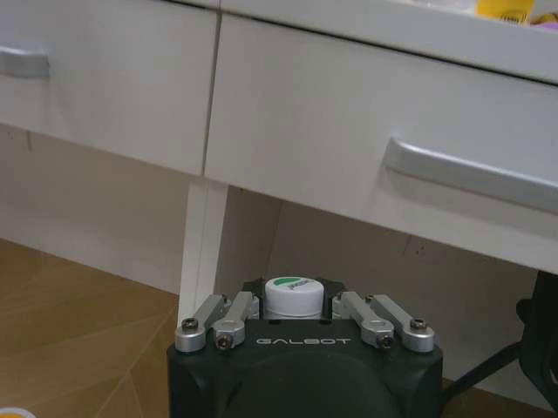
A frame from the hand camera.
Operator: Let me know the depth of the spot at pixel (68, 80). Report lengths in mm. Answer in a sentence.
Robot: From where the picture was taken, the spot at pixel (68, 80) is about 273 mm away.
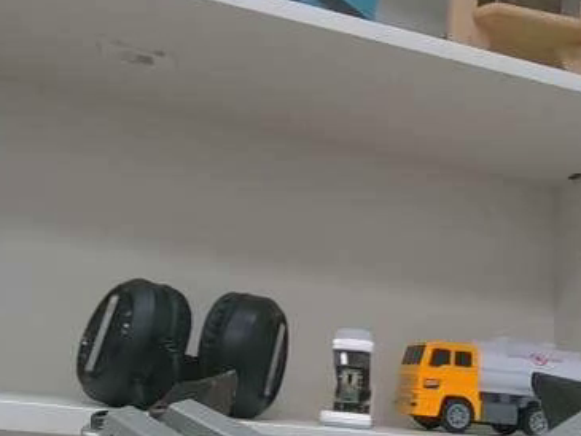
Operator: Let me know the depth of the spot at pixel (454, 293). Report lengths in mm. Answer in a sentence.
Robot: From where the picture was taken, the spot at pixel (454, 293) is about 743 mm away.
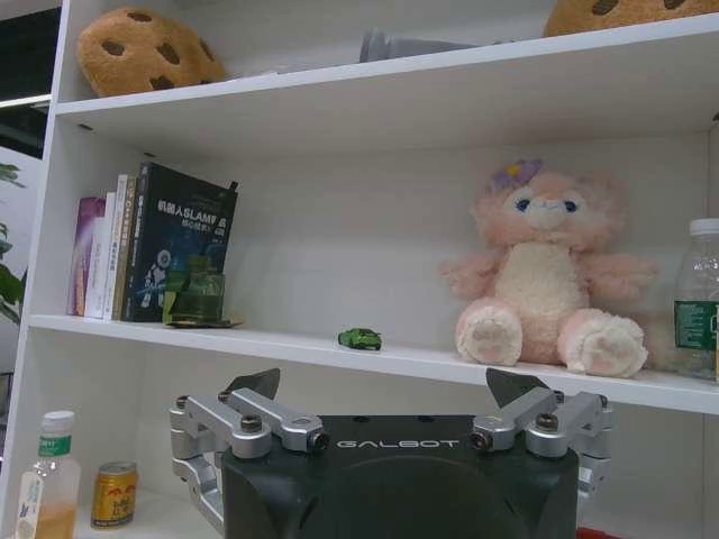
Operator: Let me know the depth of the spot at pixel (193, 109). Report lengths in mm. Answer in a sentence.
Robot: From where the picture was taken, the spot at pixel (193, 109) is about 642 mm away.
